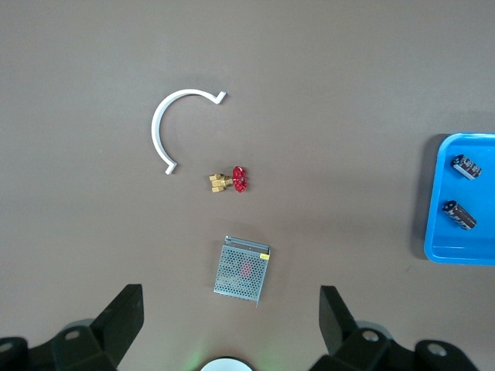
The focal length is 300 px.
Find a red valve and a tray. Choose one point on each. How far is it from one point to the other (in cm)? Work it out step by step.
Red valve: pixel (240, 178), depth: about 58.6 cm
Tray: pixel (452, 245), depth: about 62.6 cm
Gap in the image plane: about 46.8 cm
Depth gap = 62.6 - 58.6 = 4.0 cm
Straight-line distance = sqrt(gap in the image plane^2 + depth gap^2) = sqrt(46.8^2 + 4.0^2) = 47.0 cm
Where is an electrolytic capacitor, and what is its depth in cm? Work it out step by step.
Pixel: (451, 208)
Edge pixels: (446, 202), (472, 227)
Apparent size = sqrt((472 - 446)^2 + (227 - 202)^2) = 36 px
Real size: about 6.9 cm
Depth = focal length * real size / apparent size = 300 * 6.9 / 36 = 57.5 cm
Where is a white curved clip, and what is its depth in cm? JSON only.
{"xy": [188, 92], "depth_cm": 58.0}
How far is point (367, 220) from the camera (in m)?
0.632
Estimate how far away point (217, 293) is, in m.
0.679
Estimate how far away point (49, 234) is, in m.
0.672
